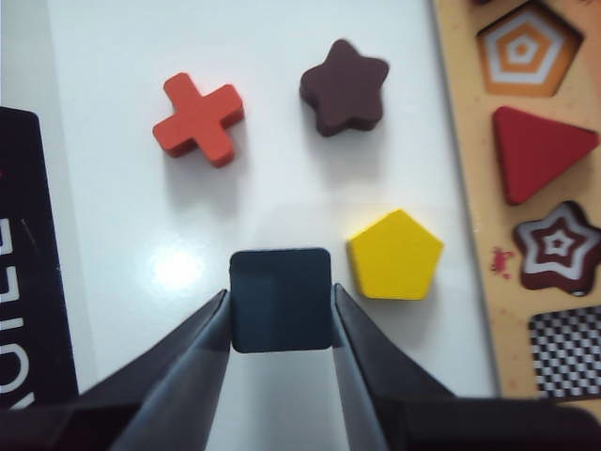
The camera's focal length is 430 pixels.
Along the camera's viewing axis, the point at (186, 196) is 16.7 cm out.
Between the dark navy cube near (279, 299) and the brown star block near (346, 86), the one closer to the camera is the dark navy cube.
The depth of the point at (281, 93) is 17.0 cm.
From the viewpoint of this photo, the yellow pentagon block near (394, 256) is 15.8 cm away.
